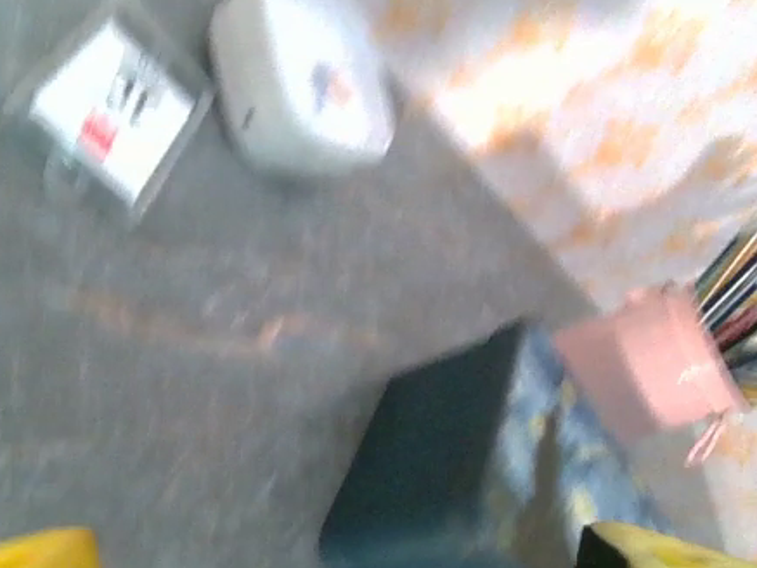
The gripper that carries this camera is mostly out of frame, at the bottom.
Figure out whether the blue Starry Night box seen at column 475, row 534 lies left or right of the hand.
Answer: right
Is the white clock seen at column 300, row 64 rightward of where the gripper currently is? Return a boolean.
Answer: false
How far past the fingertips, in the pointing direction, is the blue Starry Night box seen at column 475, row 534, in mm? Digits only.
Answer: 93
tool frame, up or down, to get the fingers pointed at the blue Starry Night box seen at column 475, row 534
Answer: down
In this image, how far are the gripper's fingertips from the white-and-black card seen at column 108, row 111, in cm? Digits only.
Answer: 20.2
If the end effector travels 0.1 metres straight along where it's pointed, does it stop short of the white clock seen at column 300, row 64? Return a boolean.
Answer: true
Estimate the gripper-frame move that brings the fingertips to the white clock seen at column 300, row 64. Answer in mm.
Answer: left: 17, up: 37 and forward: 264
